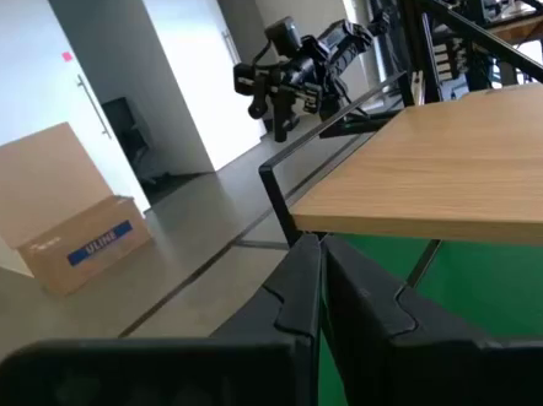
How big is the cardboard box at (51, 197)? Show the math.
Physical size ≈ 114.8 cm
Edge pixels: (11, 142), (103, 268)
Size in the image = √((103 - 11)² + (268 - 142)²) = 156 px
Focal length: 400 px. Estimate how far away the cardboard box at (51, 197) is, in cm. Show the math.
Distance = focal length × physical size / size in the image = 400 × 114.8 / 156 = 294.4 cm
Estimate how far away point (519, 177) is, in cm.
18.3
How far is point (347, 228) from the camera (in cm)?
21.3
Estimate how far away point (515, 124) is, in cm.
24.1
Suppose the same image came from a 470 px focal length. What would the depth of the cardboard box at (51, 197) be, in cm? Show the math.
Distance = focal length × physical size / size in the image = 470 × 114.8 / 156 = 345.9 cm
